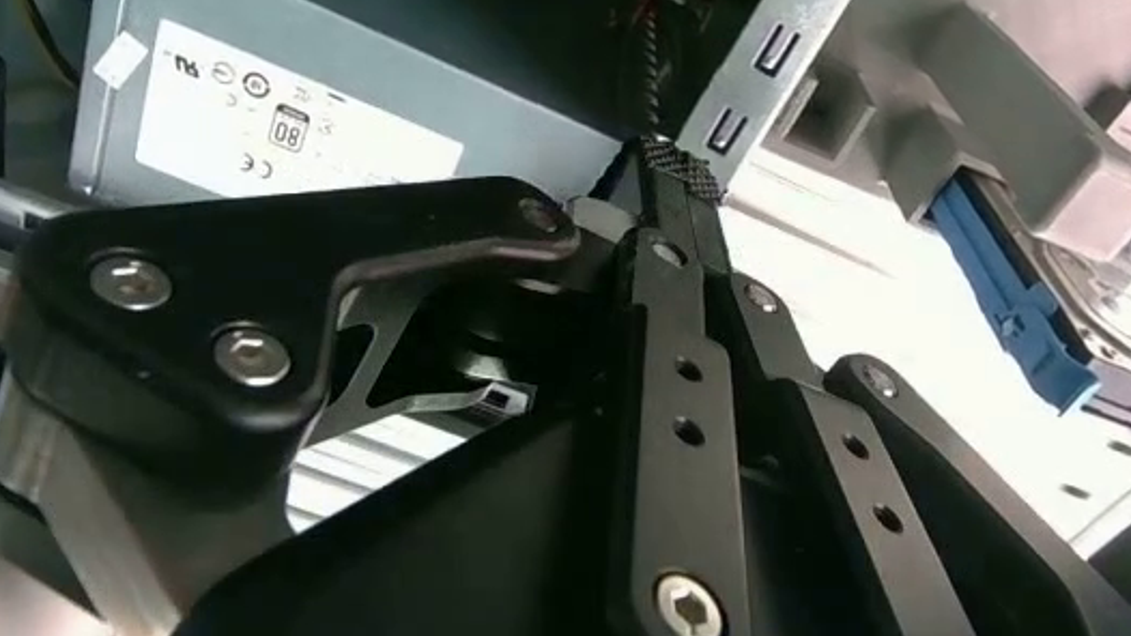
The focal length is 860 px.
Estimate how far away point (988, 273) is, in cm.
30.0
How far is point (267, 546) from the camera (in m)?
0.069
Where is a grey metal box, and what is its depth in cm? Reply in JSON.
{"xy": [394, 7], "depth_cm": 21.7}
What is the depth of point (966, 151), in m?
0.340
